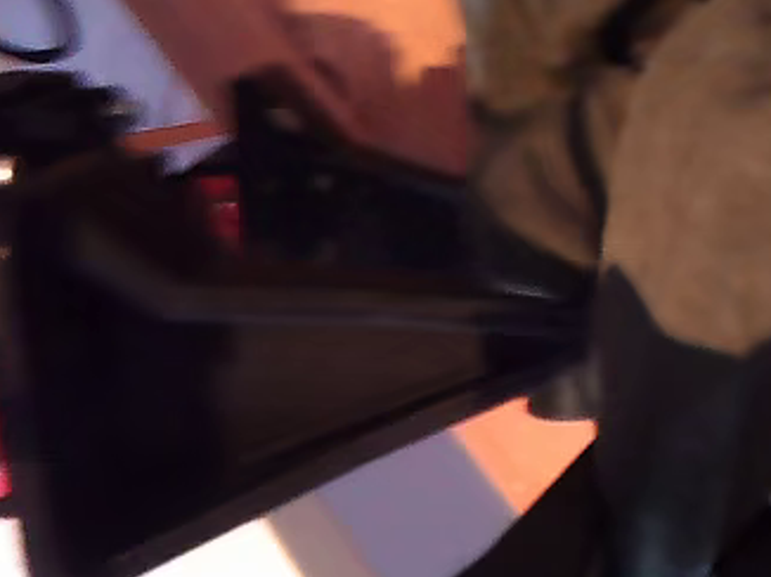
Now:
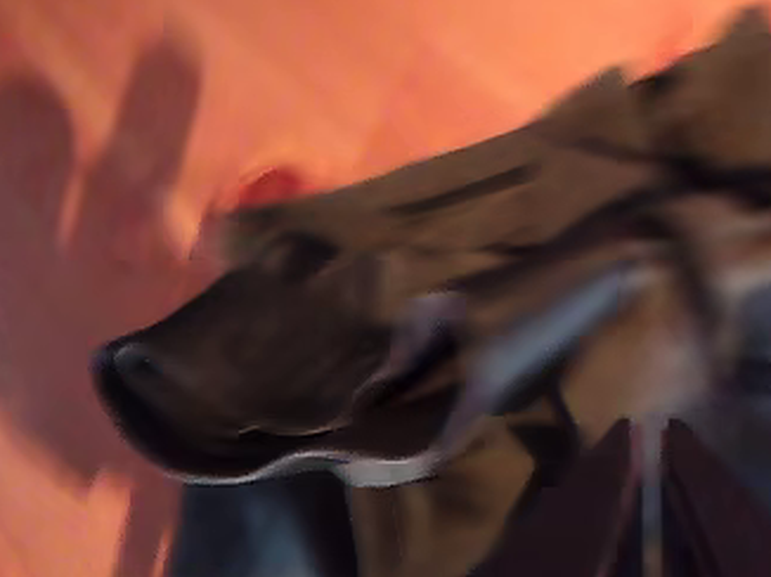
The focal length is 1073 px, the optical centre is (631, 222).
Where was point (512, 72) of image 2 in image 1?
out of view
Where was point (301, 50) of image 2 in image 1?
out of view
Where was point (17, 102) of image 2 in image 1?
out of view
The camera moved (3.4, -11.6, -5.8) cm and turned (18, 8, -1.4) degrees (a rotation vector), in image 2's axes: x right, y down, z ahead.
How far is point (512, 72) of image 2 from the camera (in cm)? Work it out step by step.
Same point in image 1: out of view, so can't triangulate
Estimated depth ≈ 28.3 cm
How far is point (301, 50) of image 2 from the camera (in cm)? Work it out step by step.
Same point in image 1: out of view, so can't triangulate
Estimated depth ≈ 32.6 cm
